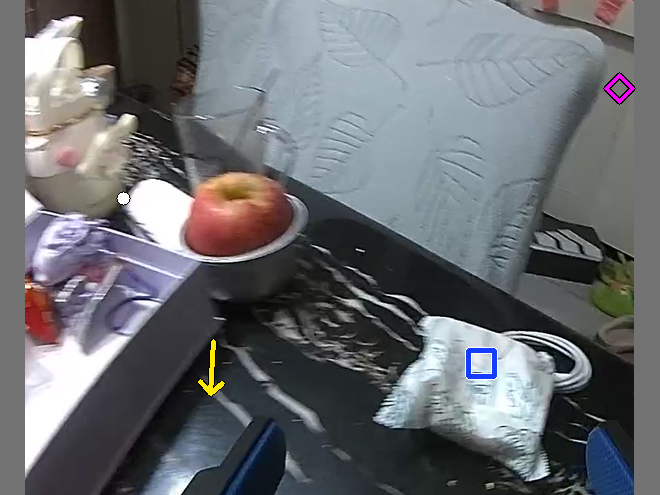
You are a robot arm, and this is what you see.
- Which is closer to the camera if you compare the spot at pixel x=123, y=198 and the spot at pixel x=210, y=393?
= spot at pixel x=210, y=393
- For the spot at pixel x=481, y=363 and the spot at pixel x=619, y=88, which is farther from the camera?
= spot at pixel x=619, y=88
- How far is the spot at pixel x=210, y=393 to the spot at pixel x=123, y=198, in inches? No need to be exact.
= 12
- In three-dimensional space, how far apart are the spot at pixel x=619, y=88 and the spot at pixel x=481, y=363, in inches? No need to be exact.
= 54
